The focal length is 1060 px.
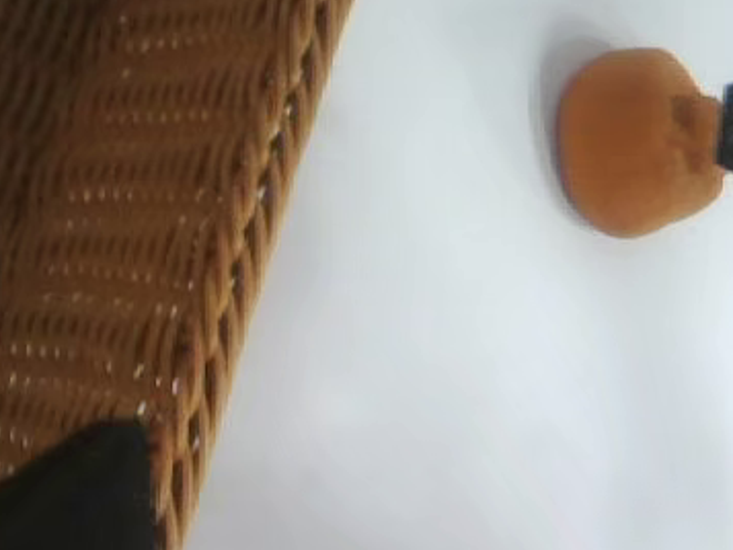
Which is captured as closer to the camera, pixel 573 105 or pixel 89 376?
pixel 89 376

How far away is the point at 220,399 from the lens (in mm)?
254

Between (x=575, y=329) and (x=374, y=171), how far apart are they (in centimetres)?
13.7

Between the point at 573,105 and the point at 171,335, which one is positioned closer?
the point at 171,335

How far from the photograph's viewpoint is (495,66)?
1.473 ft

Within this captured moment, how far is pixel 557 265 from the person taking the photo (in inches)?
18.71

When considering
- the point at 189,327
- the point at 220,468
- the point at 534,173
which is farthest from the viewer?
the point at 534,173

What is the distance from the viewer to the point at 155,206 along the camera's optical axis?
0.913ft

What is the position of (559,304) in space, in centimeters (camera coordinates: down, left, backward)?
(1.4, -8.8, -47.7)

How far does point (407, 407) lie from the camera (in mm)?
419

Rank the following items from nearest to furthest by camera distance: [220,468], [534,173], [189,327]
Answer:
[189,327] < [220,468] < [534,173]

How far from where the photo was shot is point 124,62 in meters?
0.31

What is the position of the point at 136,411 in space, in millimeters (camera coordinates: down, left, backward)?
(32, 53, -255)

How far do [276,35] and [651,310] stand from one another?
1.009 feet

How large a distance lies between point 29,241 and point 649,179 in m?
0.27

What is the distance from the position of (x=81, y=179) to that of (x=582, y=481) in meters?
0.29

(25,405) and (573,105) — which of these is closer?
(25,405)

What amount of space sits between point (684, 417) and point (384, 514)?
205 mm

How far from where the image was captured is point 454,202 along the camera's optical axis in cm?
43.5

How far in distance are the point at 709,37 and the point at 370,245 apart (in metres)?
0.26

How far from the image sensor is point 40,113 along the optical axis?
30.8cm

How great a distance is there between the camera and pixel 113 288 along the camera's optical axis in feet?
0.91

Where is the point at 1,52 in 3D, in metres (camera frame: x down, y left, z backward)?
(-0.060, 0.098, -0.300)
